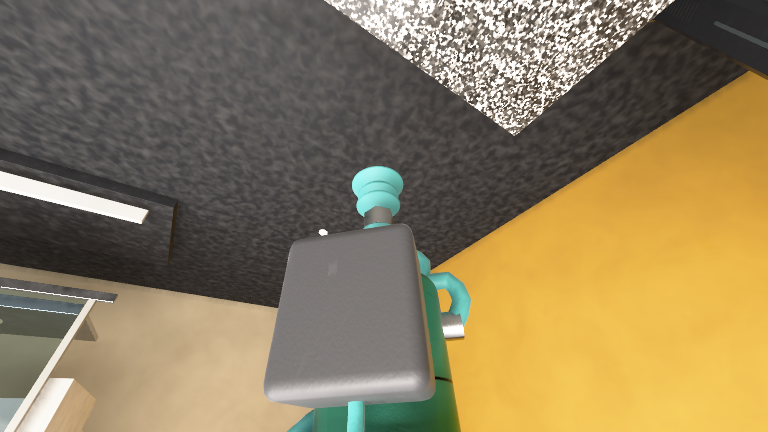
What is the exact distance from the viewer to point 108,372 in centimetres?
225.1

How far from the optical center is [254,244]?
7.178ft

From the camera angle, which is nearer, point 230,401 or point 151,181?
point 151,181

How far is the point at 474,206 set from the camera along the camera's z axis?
1.931m

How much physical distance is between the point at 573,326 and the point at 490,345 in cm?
56.4

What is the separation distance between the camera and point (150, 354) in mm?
2444

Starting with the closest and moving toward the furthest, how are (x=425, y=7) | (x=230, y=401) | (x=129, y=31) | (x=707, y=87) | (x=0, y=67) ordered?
(x=425, y=7)
(x=129, y=31)
(x=0, y=67)
(x=707, y=87)
(x=230, y=401)

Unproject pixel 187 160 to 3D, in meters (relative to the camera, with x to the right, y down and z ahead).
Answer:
(-1.078, -0.304, 1.516)

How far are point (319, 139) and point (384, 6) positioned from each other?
1.189 meters

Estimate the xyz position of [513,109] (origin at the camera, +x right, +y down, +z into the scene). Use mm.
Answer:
(200, -164, 426)

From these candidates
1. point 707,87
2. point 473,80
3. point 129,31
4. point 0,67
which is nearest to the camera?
point 473,80

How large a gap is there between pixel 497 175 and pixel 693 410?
129.4 cm

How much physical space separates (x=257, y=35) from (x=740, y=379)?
221.7 cm

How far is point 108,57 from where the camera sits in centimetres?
110.2

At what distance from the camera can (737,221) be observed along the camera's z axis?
1142mm

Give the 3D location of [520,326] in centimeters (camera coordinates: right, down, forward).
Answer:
(87.0, 70.5, 176.3)

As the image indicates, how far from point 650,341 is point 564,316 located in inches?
14.51

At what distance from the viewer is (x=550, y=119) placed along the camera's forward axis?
1.409 meters

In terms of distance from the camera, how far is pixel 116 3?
3.182ft

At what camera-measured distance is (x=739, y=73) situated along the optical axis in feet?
4.140

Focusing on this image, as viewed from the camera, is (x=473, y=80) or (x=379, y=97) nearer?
(x=473, y=80)

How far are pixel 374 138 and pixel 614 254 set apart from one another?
1.409 metres
